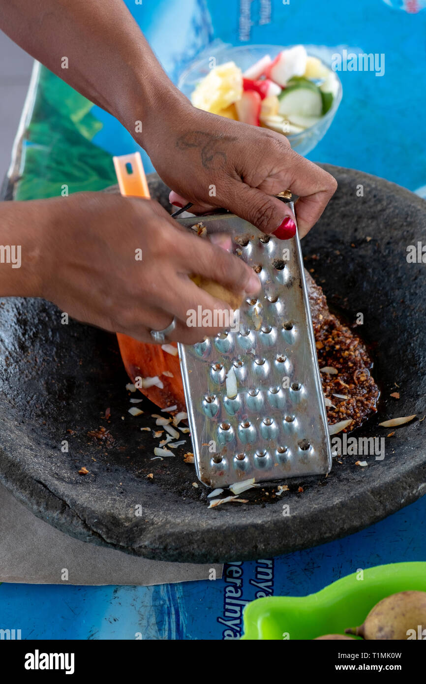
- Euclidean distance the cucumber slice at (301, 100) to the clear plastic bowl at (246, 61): 9.8 centimetres
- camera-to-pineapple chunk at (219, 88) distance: 79.7 centimetres
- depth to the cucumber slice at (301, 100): 80.5 centimetres
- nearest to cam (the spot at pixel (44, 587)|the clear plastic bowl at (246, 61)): the spot at pixel (44, 587)
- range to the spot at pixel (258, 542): 52.1 centimetres
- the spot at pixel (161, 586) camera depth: 56.9 centimetres
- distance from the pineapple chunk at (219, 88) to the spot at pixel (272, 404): 35.1 centimetres
